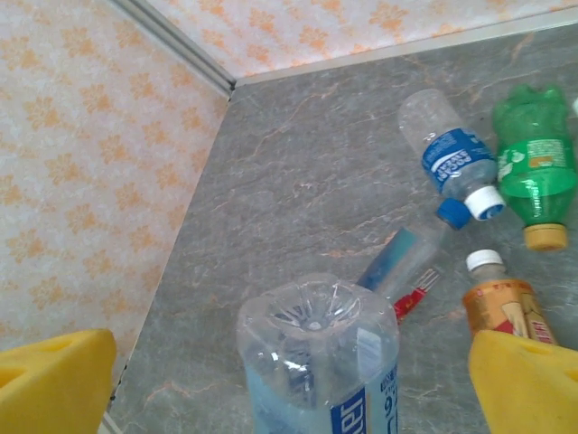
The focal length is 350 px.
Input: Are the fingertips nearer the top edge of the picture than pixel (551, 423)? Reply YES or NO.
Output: YES
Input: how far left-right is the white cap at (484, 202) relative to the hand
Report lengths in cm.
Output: right 18.4
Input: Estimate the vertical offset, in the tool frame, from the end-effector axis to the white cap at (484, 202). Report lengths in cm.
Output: down 6.5
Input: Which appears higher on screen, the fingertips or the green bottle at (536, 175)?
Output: the green bottle at (536, 175)
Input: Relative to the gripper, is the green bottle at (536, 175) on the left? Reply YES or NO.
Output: NO
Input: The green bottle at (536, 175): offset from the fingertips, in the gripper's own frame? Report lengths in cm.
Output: right 21.3, down 3.1, forward 22.1
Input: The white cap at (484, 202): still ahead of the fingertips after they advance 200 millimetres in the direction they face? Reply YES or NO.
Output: YES
